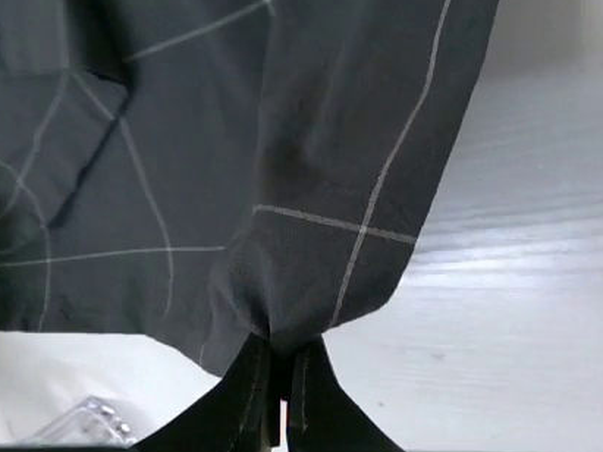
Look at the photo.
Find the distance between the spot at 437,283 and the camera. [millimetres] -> 225 millimetres
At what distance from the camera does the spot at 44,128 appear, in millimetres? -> 283 millimetres
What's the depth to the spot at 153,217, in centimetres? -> 28 centimetres
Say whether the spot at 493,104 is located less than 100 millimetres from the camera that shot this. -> No
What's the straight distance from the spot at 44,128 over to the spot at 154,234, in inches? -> 3 inches
